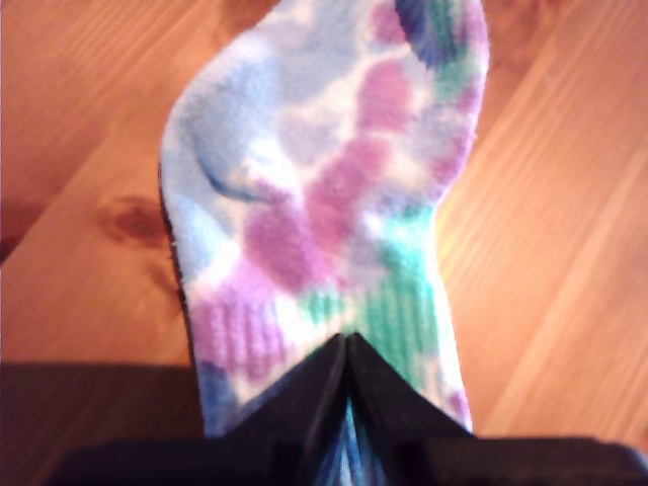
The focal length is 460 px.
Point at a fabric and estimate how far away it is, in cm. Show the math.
Position in the image: (316, 146)
Edges: (170, 218), (433, 218)
Size in pixels = 433 − 170 = 263 px
Physical size ≈ 7.1 cm
Depth = focal length × physical size / size in pixels = 460 × 7.1 / 263 = 12.4 cm
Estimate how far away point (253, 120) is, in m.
0.13
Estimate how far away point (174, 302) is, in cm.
12.4
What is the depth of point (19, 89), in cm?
12.4
